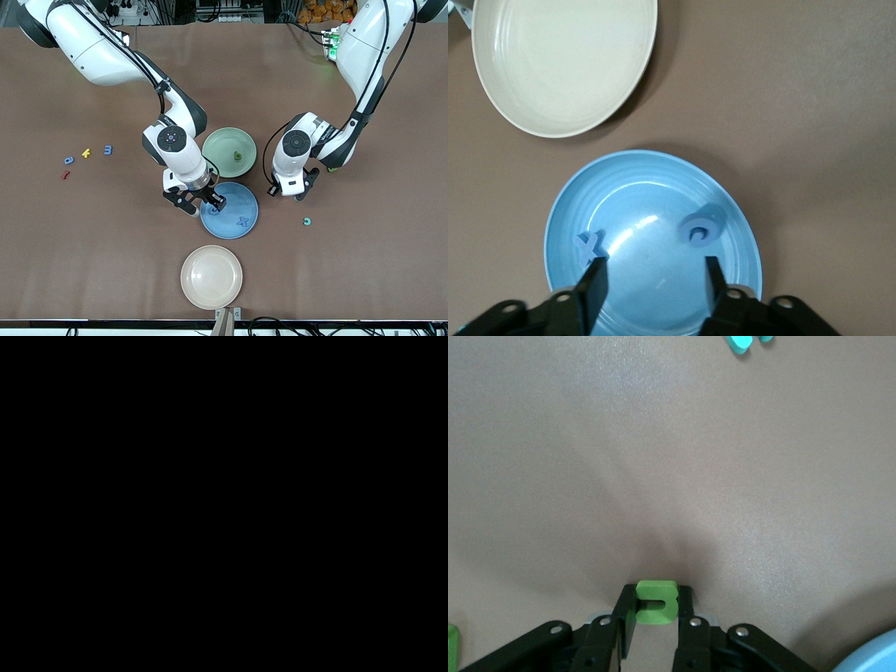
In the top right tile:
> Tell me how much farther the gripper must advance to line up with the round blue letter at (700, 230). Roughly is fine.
6 cm
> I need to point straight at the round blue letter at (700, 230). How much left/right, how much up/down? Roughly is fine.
3 cm right; 0 cm up
